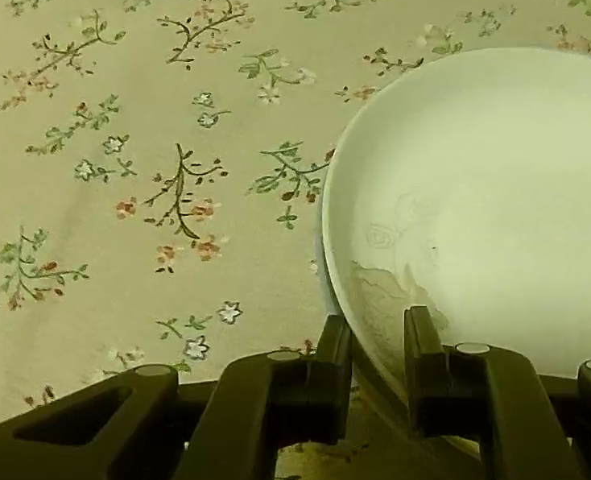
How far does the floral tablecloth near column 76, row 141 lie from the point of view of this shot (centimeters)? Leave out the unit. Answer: 28.2
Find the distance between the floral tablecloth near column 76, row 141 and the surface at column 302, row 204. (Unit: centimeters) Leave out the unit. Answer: 12.1
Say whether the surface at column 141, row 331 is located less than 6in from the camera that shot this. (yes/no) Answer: no
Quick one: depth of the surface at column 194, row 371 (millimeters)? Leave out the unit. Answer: 218
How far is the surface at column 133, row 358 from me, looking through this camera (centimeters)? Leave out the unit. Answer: 22.4
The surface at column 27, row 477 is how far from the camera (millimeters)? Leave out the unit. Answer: 66
